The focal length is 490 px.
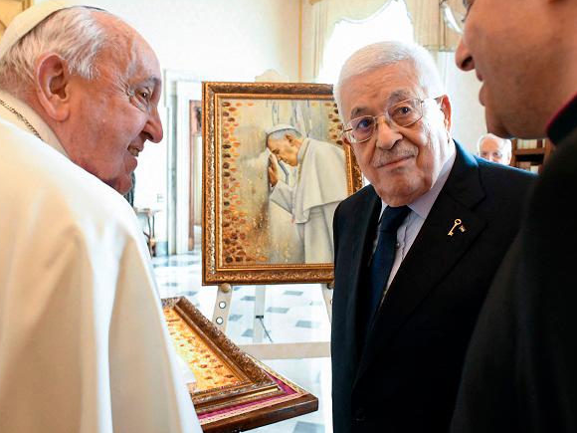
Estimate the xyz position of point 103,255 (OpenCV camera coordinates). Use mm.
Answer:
(-382, 80, 1004)

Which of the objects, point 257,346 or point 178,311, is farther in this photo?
point 257,346

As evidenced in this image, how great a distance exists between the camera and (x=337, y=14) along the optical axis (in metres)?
9.49

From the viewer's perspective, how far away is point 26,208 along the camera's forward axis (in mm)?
985

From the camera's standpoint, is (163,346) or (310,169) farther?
(310,169)

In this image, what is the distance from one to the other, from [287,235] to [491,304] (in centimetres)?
311

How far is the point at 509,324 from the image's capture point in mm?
605

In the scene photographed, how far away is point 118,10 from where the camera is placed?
8.58 metres

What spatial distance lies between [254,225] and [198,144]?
22.2ft

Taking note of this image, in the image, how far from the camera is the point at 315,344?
3.74 meters

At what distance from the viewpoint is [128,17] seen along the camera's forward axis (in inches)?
343

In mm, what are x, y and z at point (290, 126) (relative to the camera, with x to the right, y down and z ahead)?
(17, -722, 3964)

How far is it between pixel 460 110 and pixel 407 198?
645 centimetres

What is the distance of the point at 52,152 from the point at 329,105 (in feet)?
10.2

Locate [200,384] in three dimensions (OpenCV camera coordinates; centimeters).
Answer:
(-31, 59, 175)

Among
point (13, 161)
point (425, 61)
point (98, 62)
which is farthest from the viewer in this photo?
point (425, 61)

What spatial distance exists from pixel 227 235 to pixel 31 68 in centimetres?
235

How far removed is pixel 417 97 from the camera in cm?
176

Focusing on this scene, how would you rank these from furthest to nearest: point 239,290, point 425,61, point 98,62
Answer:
1. point 239,290
2. point 425,61
3. point 98,62

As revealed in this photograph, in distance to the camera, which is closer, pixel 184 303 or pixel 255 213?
pixel 184 303

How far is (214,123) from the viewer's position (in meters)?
3.79

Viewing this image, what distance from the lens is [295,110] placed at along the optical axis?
156 inches

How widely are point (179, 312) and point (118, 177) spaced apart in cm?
117
